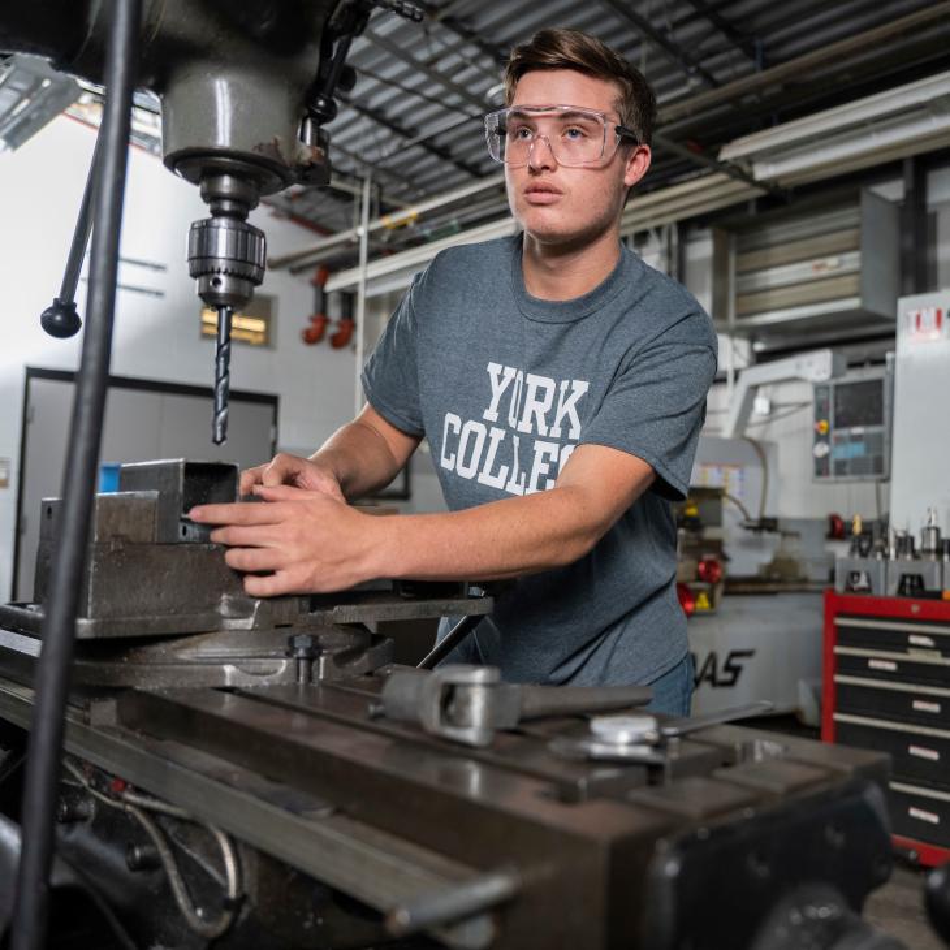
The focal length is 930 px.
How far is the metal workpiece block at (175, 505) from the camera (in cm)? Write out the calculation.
Endpoints: (118, 491), (238, 491)
True size ~ 9.8 cm
Size in pixels = 238 - 118 = 120 px
Distance = focal length * true size / size in pixels = 930 * 9.8 / 120 = 76.0 cm
